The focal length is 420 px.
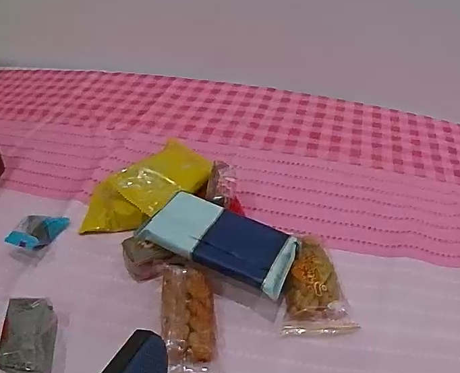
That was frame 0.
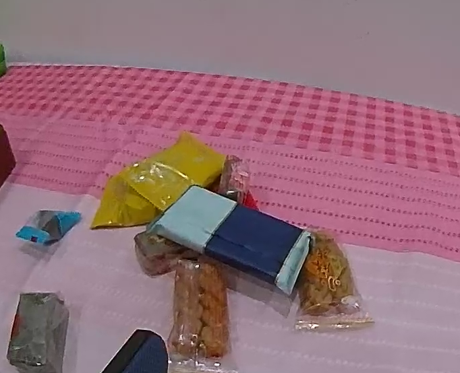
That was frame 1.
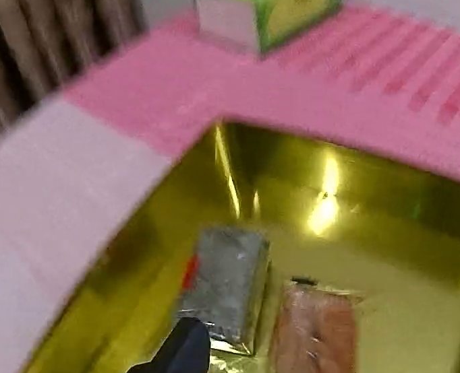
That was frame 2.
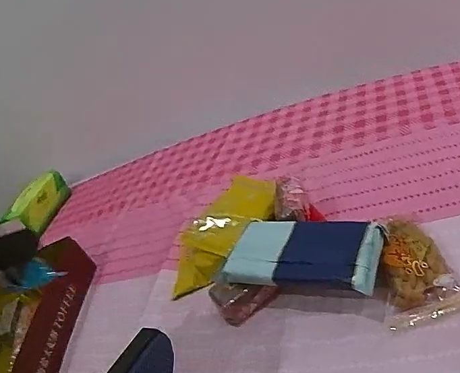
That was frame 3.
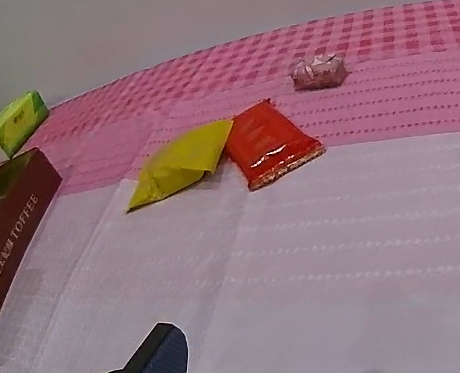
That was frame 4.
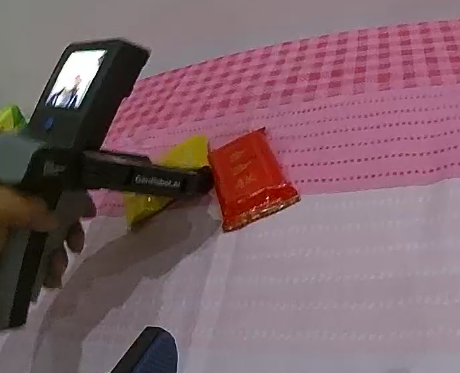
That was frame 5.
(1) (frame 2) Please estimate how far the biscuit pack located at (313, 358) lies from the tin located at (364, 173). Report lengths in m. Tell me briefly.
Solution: Around 0.100 metres.
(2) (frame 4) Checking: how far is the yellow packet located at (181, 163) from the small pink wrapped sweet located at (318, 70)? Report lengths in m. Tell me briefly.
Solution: The distance is about 0.148 metres.
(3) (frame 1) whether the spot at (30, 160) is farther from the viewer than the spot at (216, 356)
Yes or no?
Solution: Yes
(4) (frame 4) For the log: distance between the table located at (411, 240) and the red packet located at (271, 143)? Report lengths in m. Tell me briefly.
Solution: Looks like 0.140 metres.
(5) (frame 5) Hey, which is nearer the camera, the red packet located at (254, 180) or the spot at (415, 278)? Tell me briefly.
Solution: The spot at (415, 278) is closer.
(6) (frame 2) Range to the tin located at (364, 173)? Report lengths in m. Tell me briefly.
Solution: That's 0.209 metres.
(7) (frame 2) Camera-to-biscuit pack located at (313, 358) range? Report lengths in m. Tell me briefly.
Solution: The biscuit pack located at (313, 358) sits about 0.163 metres away.
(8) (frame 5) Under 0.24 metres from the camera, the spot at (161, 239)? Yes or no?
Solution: No
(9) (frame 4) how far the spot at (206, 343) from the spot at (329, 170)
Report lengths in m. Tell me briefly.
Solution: The distance is about 0.143 metres.
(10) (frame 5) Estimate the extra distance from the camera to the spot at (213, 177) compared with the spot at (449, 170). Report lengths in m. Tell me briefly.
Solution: About 0.088 metres further away.
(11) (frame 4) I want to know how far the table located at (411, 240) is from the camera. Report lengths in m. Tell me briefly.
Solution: Approximately 0.209 metres.
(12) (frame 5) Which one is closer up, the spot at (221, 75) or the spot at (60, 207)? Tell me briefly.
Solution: That's the spot at (60, 207).
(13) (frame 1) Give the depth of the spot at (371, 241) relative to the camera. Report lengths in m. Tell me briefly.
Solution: I'd say 0.346 metres.
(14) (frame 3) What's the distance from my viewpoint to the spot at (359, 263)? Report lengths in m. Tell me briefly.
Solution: 0.243 metres from the camera.
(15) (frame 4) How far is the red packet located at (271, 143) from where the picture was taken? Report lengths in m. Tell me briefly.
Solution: About 0.316 metres.
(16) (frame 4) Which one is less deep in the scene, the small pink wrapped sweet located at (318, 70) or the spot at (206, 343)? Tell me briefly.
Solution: Looks like the spot at (206, 343).
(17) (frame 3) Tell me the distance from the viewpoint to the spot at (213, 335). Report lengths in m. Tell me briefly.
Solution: Close to 0.309 metres.
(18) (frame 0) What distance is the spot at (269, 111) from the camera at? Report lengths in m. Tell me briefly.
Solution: Roughly 0.537 metres.
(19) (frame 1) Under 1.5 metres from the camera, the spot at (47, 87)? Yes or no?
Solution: Yes
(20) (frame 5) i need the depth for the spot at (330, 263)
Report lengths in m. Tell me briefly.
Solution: About 0.255 metres.
